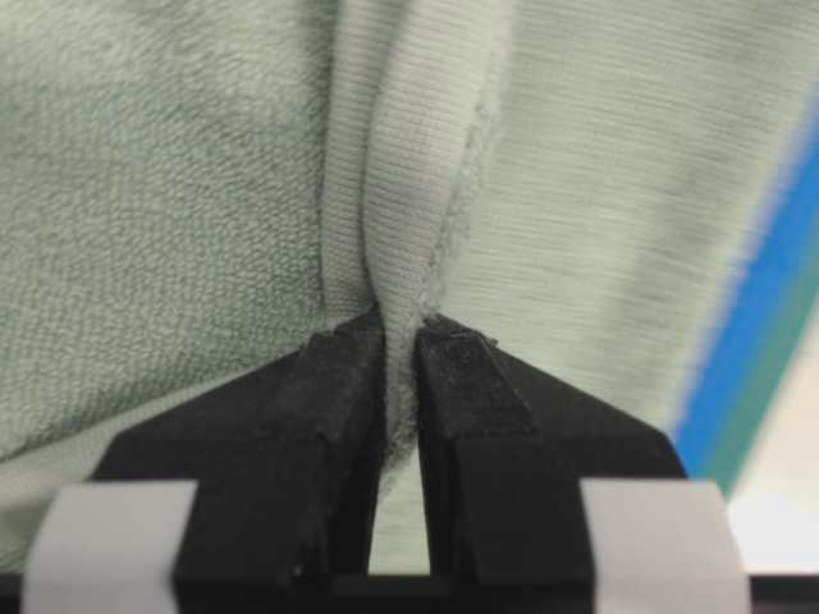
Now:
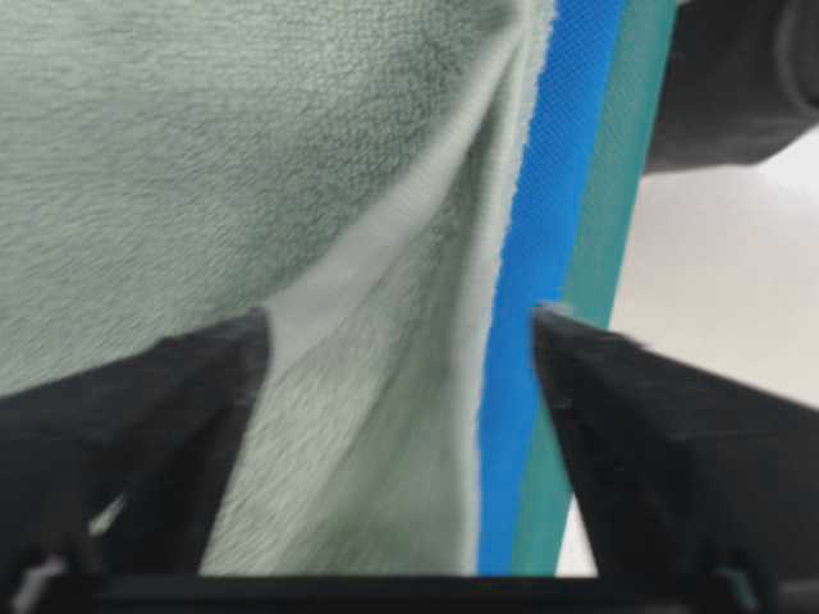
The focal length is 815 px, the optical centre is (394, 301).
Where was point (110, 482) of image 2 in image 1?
on the gripper
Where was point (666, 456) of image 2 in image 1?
on the gripper
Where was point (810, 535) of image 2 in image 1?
on the gripper
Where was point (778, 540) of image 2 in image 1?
on the gripper
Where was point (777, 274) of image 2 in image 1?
out of view
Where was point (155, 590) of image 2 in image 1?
on the gripper
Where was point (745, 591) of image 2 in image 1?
on the gripper
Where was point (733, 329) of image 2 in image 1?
out of view
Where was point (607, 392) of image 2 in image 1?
on the gripper
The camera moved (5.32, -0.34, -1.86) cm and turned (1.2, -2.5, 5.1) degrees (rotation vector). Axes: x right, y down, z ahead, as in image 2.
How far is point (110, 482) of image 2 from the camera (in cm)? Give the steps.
In image 1: it moves with the camera, so can't triangulate
Depth ≈ 9.6 cm
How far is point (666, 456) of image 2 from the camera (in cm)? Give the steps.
In image 1: it moves with the camera, so can't triangulate
Depth ≈ 9.8 cm
